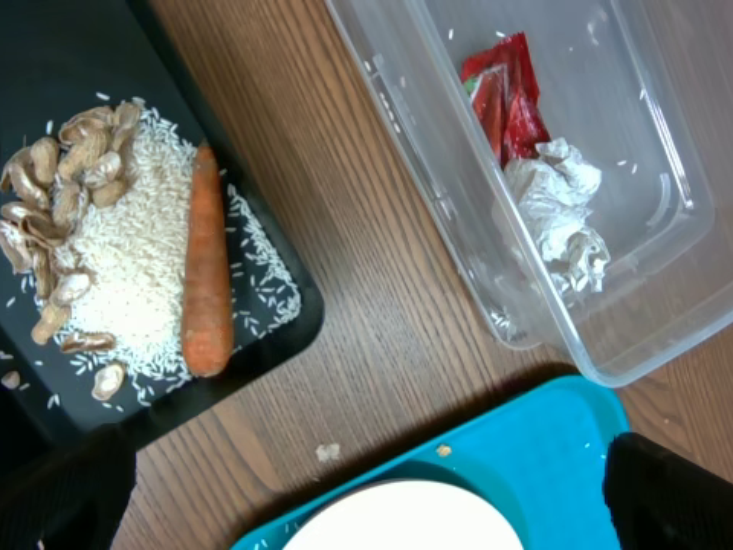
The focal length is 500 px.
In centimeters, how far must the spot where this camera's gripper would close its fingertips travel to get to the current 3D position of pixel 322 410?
23.0

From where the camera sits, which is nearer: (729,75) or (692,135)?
(729,75)

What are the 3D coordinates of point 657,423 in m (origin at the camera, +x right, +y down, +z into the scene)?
(0.224, 0.115, 0.376)

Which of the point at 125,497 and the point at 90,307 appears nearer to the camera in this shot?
the point at 125,497

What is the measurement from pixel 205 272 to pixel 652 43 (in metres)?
0.318

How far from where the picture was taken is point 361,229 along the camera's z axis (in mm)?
309

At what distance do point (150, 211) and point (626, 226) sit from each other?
31.0cm

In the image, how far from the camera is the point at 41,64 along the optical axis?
259mm

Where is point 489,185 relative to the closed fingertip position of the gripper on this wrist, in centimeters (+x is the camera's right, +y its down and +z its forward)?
(5.5, -7.4, 12.9)

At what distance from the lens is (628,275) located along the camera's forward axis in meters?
0.347

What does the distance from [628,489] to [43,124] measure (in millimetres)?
303

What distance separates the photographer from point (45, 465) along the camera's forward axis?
0.242 feet

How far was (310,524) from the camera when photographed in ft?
0.986

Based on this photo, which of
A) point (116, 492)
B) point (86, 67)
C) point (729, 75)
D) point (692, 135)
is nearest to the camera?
point (116, 492)

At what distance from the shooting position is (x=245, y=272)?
29.5 cm

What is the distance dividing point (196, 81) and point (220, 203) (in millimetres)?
70

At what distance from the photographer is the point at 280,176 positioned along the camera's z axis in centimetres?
29.5

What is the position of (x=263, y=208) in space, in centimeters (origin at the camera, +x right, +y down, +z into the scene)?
(-6.0, -3.9, 29.0)

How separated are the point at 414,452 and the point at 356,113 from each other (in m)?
0.219

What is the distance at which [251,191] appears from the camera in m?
0.286

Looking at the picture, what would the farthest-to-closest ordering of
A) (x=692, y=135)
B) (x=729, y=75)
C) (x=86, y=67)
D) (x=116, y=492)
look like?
(x=692, y=135)
(x=729, y=75)
(x=86, y=67)
(x=116, y=492)

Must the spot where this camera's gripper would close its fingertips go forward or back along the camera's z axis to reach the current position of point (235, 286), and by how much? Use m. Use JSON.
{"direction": "forward", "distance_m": 0.200}

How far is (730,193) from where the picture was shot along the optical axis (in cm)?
32.1

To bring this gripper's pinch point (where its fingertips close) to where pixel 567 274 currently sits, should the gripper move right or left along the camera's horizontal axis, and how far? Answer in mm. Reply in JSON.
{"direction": "right", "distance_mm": 105}

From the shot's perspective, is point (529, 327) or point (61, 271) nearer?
point (61, 271)

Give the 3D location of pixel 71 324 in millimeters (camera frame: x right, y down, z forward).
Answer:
(-164, 27, 275)

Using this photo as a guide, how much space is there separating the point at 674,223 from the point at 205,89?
1.075ft
